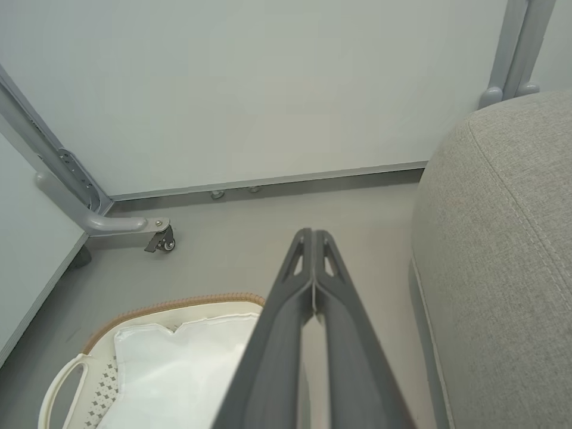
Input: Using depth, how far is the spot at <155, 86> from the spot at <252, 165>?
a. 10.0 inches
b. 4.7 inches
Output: a
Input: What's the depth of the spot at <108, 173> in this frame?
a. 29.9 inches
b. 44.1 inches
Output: a
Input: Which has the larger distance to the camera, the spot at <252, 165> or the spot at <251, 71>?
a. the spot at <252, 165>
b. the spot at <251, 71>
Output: a
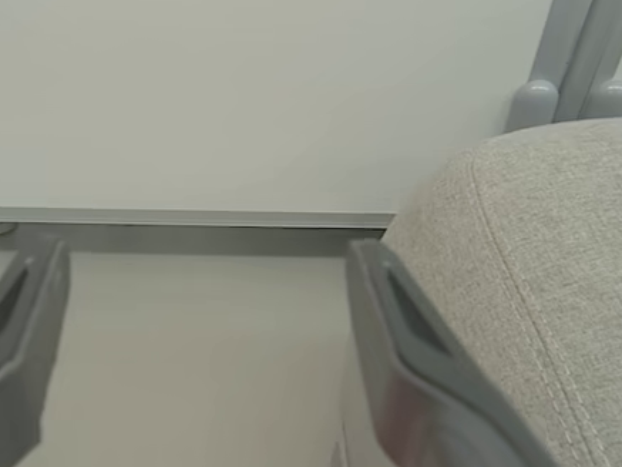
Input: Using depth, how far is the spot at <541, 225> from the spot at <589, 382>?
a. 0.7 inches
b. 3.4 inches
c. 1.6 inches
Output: b
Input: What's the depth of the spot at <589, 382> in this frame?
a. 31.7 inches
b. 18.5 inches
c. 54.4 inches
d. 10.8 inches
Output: d
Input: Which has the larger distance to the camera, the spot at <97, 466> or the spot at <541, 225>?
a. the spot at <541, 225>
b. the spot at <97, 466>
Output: b
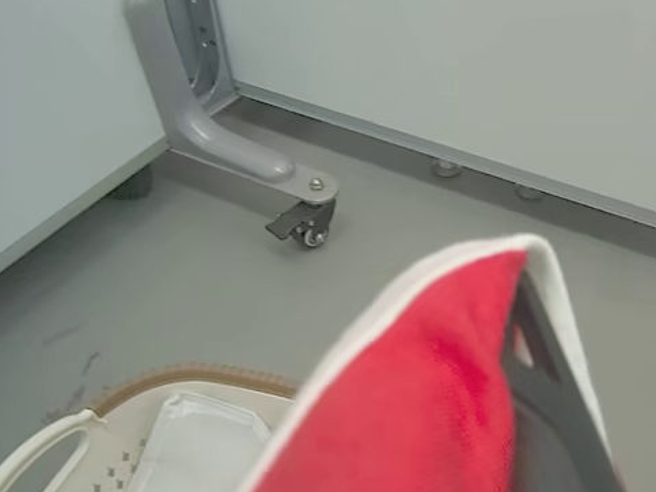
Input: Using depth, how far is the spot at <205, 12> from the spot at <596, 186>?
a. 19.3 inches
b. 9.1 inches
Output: a
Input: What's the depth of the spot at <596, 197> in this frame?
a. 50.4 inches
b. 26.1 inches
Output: b
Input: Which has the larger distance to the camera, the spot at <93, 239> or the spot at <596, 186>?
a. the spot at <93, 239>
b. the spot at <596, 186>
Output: a
